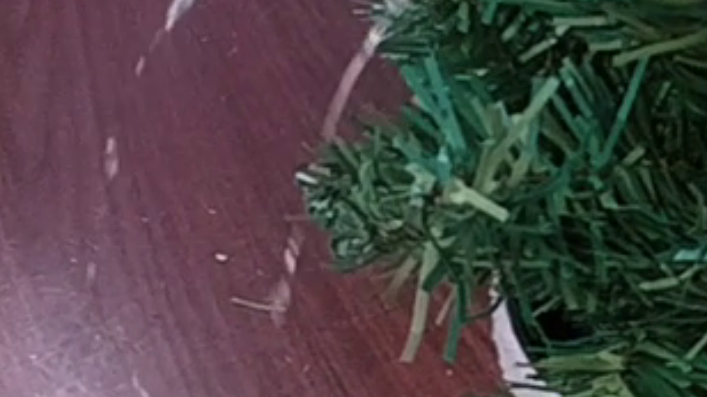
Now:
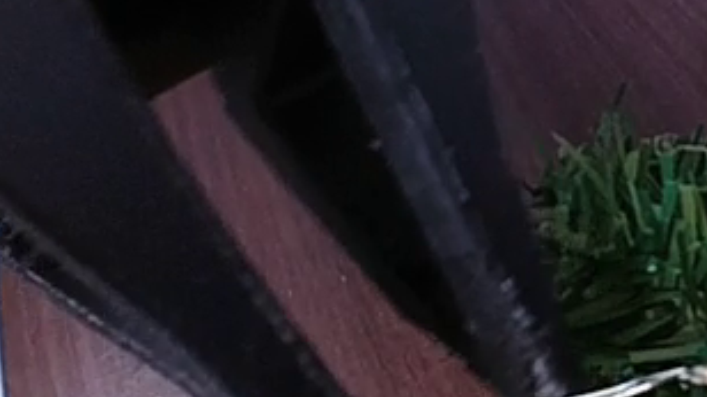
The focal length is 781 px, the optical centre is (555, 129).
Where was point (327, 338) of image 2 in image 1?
[206, 150]
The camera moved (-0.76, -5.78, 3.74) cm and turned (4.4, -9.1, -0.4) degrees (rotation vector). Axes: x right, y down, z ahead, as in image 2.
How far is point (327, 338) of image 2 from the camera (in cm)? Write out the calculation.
Same point in image 1: (206, 150)
Lens distortion: too large to triangulate
Depth ≈ 33.6 cm
